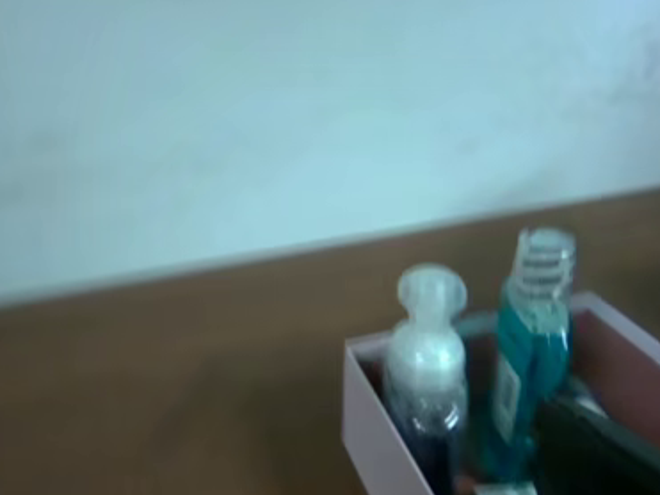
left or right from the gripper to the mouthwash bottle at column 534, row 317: Right.
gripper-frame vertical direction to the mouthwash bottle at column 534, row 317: Down.
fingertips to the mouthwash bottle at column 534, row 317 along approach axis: 209 mm.
